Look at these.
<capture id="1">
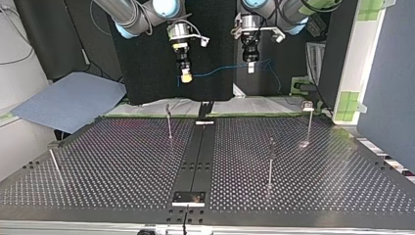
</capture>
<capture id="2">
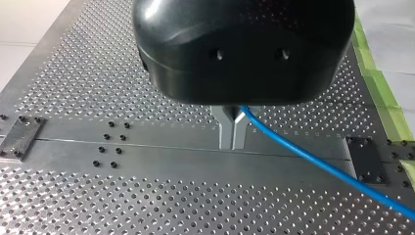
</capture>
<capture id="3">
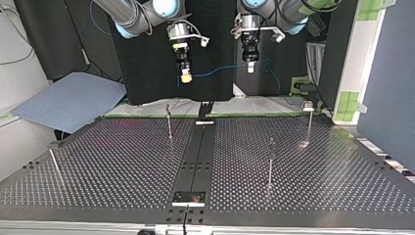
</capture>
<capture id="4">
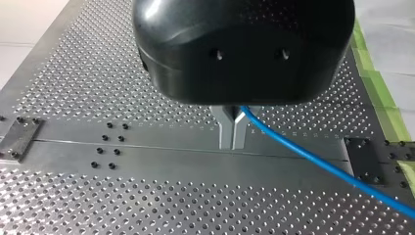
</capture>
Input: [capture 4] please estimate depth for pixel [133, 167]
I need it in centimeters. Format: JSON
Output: {"answer_cm": 52}
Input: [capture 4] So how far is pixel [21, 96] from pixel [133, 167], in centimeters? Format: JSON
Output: {"answer_cm": 31}
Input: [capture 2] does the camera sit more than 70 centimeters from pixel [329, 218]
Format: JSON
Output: {"answer": false}
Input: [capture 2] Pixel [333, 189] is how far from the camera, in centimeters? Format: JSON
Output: {"answer_cm": 49}
